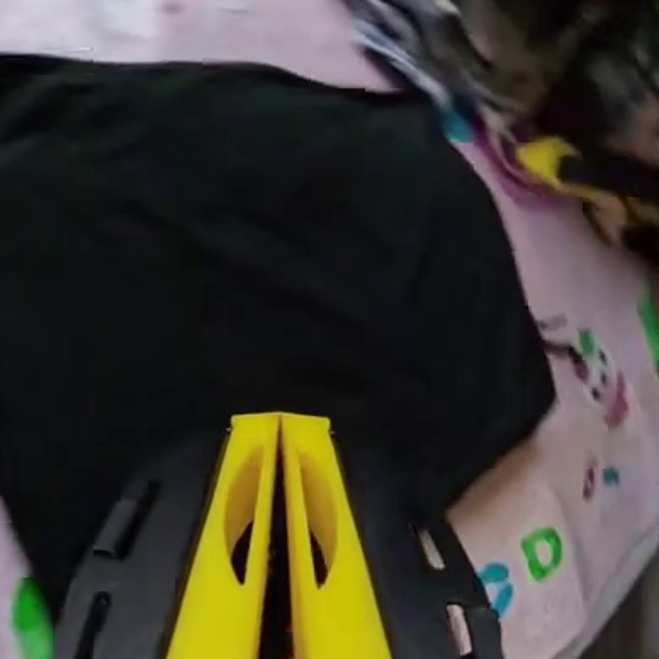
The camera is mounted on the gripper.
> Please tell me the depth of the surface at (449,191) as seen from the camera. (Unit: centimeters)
~42.2 centimeters.
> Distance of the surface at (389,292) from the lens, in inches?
~14.2 inches.
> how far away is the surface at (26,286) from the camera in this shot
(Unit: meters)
~0.232 meters.
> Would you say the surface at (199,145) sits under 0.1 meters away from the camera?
No.
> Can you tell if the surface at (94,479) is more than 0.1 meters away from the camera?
Yes.
